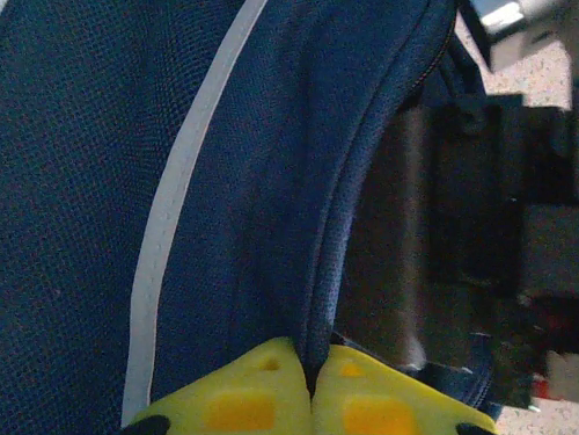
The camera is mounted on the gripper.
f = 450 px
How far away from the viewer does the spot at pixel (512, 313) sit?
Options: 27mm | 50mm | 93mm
93mm

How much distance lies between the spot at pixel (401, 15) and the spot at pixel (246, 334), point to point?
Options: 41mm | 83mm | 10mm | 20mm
83mm

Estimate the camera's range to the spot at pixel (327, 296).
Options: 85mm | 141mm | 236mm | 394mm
85mm

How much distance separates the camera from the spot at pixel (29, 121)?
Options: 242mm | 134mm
134mm

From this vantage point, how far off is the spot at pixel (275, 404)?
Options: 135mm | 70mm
70mm

